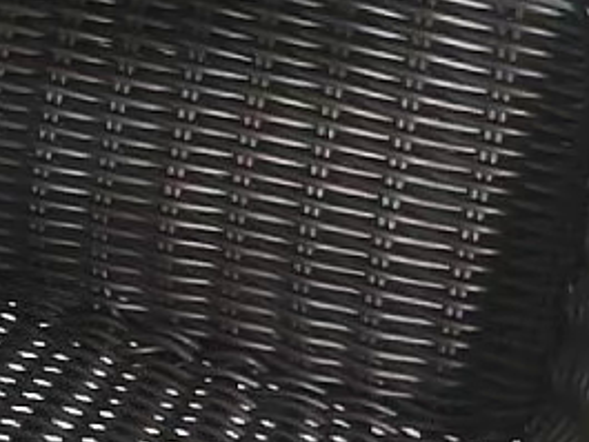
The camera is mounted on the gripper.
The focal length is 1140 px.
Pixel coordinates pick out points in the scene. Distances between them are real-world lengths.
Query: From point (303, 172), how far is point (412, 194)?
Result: 3.1 cm
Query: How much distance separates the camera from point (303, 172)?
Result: 31.3 cm
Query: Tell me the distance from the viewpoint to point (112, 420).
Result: 30.7 cm
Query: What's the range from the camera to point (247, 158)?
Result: 31.6 cm
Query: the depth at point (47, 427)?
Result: 30.0 cm
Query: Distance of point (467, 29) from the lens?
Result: 29.9 cm
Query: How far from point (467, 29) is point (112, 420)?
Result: 14.0 cm
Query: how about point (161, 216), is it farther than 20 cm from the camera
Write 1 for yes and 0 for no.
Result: 1
